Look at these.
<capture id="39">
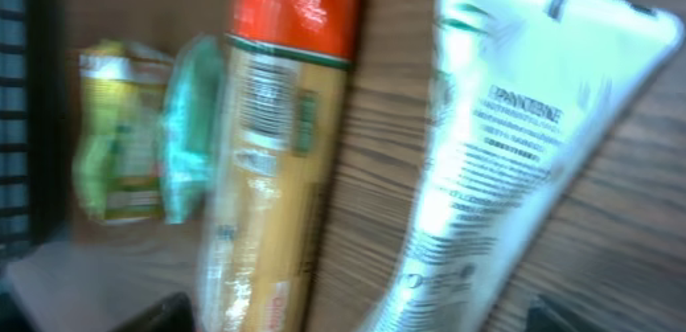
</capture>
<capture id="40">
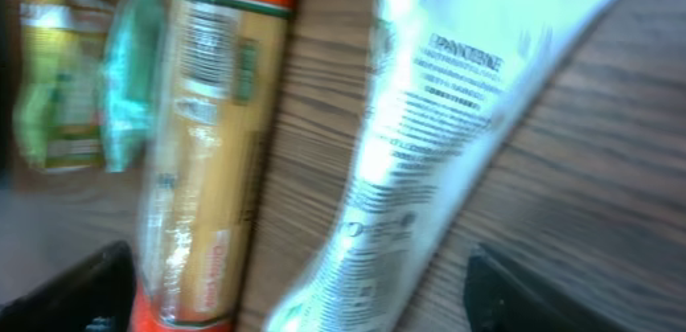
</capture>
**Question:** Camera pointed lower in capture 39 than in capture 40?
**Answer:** No

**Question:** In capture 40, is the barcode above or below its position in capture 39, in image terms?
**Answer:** Above

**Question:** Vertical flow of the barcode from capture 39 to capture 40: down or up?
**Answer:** Up

